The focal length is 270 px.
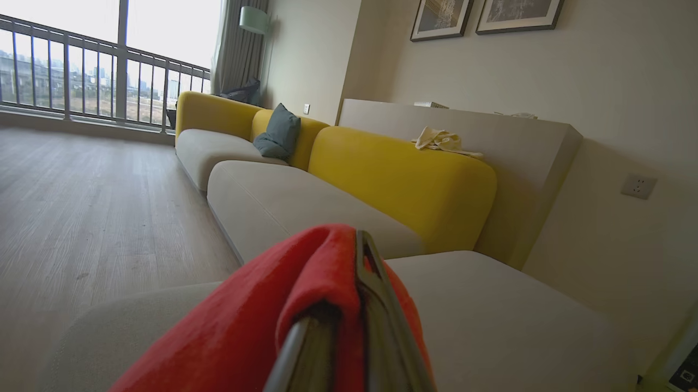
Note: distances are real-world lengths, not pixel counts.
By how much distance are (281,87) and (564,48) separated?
228.2cm

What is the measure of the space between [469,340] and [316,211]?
0.597m

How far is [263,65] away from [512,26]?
2560mm

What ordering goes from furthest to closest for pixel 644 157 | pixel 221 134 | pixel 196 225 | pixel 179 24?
pixel 179 24 → pixel 221 134 → pixel 196 225 → pixel 644 157

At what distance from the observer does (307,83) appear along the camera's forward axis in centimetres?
232.1

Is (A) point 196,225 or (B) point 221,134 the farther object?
(B) point 221,134

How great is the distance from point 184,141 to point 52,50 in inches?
67.18

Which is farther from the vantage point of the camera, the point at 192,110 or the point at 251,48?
the point at 251,48

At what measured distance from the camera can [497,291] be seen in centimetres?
65.7

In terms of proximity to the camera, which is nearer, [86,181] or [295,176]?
[295,176]

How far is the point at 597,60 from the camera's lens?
105.2cm

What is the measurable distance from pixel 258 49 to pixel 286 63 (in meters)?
0.718

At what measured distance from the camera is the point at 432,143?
3.482 ft

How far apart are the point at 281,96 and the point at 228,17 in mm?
1092

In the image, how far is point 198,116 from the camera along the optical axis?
2.296 metres

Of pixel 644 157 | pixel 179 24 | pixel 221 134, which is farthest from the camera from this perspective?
pixel 179 24

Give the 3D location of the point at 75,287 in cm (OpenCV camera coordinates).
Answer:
(-84.7, 28.5, 80.6)

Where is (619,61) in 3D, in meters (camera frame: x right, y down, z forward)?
(1.051, -0.520, 0.995)

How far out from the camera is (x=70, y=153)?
1928mm

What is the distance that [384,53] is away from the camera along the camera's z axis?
1.993 meters

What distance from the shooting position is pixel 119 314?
1.209ft

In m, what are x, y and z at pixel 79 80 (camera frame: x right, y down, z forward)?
(-2.560, -1.104, 2.463)

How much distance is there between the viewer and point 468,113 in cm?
115.1
